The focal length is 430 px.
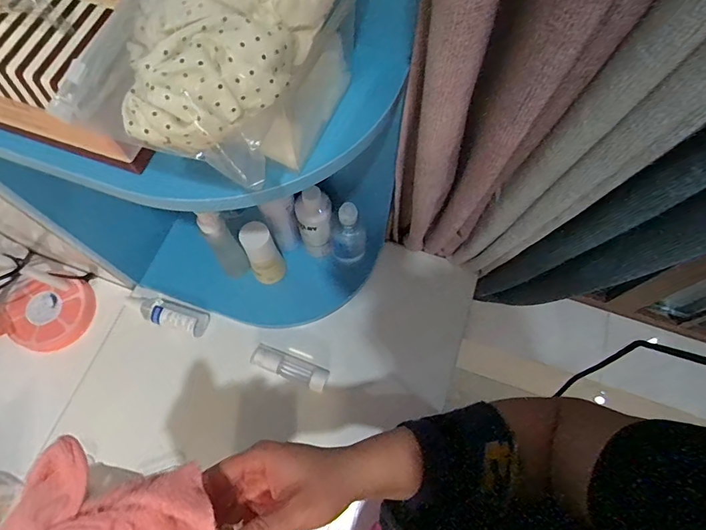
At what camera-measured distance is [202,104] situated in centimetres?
21.9

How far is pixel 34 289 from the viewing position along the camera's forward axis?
0.715 m

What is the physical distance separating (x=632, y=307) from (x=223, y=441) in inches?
38.68

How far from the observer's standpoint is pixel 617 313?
42.70 inches

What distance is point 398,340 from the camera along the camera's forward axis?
0.714m

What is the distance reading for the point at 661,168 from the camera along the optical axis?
334 millimetres

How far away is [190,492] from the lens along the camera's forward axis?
0.878 feet

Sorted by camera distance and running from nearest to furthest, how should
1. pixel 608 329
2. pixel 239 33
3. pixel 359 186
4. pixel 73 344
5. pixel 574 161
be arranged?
1. pixel 239 33
2. pixel 574 161
3. pixel 359 186
4. pixel 73 344
5. pixel 608 329

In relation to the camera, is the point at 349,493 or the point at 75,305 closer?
the point at 349,493

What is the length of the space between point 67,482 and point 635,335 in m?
1.182

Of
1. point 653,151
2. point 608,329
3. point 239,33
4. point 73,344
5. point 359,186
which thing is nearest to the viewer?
point 239,33

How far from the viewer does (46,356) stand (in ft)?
2.212

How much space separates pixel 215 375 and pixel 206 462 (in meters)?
0.127

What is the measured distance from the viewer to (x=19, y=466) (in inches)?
25.20

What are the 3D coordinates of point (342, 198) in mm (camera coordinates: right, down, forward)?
(-15, -96, 630)

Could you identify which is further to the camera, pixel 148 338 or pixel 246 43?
pixel 148 338

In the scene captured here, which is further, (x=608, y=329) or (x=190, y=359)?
(x=608, y=329)

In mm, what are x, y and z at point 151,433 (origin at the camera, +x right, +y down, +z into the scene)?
(-296, 247, 635)

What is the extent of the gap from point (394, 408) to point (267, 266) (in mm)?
288

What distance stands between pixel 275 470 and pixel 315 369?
0.344m

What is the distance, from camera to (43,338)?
0.680m

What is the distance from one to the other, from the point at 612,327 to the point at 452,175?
2.731 feet

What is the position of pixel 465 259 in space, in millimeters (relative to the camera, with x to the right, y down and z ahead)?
(172, -9, 663)
